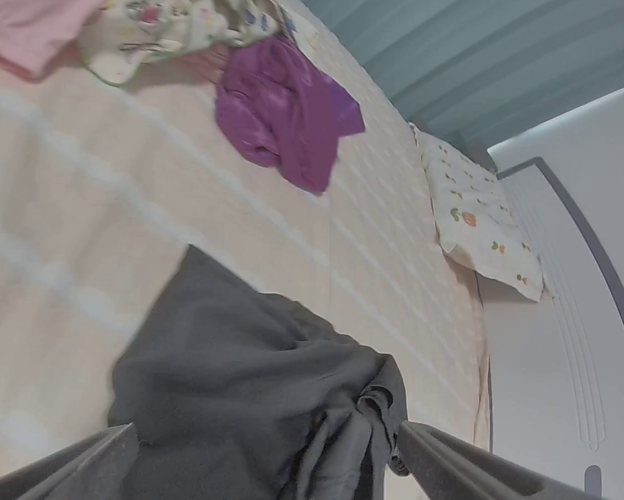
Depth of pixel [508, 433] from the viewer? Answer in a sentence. The depth of pixel [508, 433] is 55 cm.
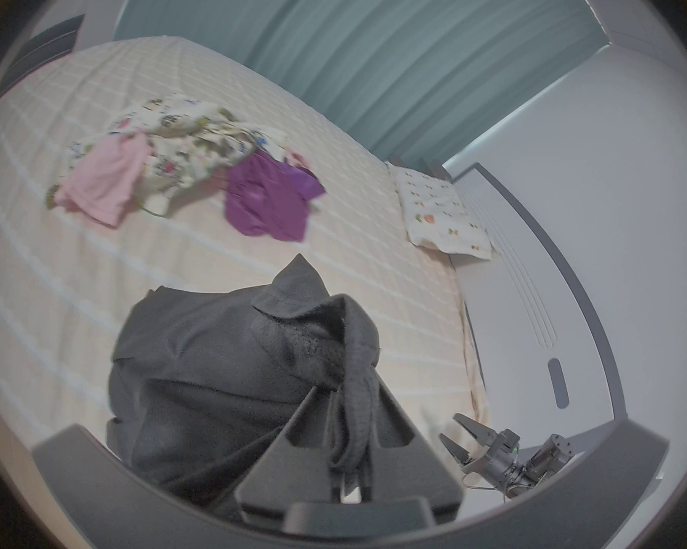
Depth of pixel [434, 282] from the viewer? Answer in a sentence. The depth of pixel [434, 282] is 69 cm.
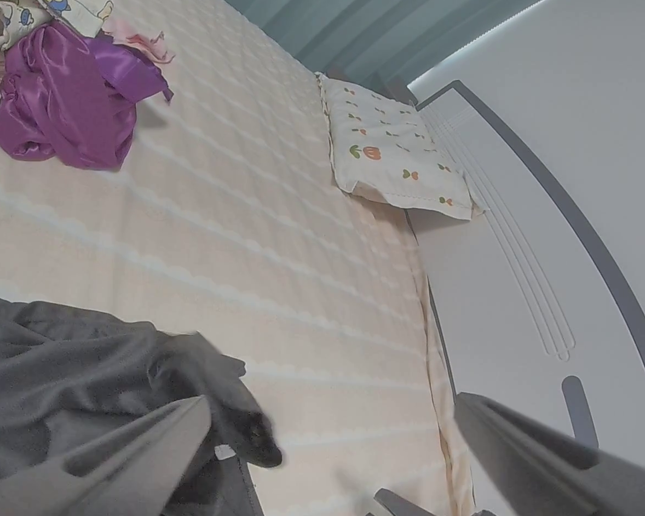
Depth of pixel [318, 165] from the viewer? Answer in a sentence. The depth of pixel [318, 165] is 63 cm.
